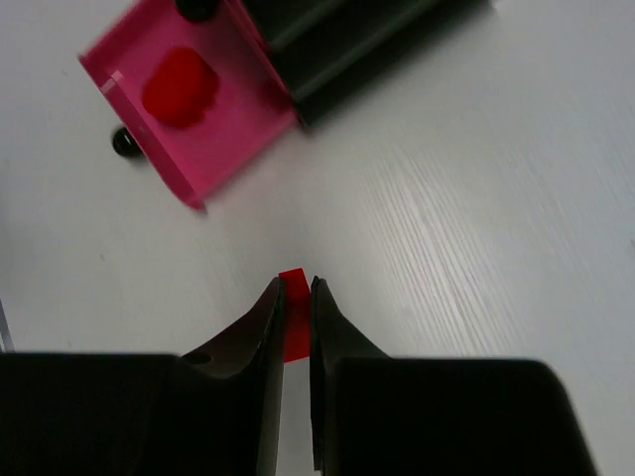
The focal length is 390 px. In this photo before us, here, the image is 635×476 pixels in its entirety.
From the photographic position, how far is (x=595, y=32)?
309 millimetres

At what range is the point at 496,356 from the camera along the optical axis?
0.990ft

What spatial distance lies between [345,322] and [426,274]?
23.1 cm

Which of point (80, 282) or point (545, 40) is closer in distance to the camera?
point (545, 40)

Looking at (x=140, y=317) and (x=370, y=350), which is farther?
(x=140, y=317)

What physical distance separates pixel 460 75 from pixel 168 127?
26.0cm

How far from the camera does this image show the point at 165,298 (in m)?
0.35

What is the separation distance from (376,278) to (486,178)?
121 mm

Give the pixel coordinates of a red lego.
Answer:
[293, 311]

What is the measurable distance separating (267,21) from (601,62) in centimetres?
28.1

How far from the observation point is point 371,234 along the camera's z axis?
1.062 ft

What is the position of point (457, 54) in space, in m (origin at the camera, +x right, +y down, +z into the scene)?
(0.118, -0.160, 0.324)

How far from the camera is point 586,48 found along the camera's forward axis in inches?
12.16

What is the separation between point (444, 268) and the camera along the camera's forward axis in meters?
0.31

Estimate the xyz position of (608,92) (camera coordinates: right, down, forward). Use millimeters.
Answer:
(230, -120, 304)

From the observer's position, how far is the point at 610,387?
28.8 cm

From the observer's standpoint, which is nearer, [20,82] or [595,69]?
[595,69]

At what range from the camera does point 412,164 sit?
0.32 meters
